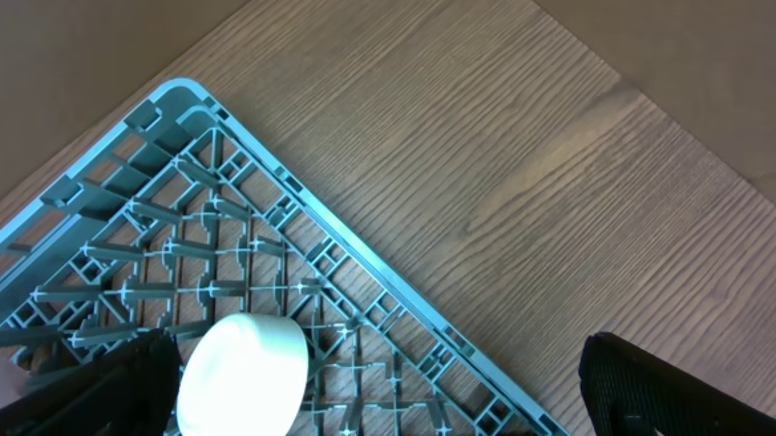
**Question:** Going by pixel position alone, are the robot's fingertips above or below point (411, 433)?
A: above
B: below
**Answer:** A: above

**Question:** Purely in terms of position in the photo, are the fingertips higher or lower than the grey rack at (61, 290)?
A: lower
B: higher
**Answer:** A: lower

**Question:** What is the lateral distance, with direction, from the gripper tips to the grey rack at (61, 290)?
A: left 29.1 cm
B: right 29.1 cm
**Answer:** A: left 29.1 cm

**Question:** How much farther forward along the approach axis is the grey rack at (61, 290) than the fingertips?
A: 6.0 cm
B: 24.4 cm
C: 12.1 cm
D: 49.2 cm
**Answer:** B: 24.4 cm

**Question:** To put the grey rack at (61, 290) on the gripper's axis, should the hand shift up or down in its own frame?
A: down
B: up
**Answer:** A: down

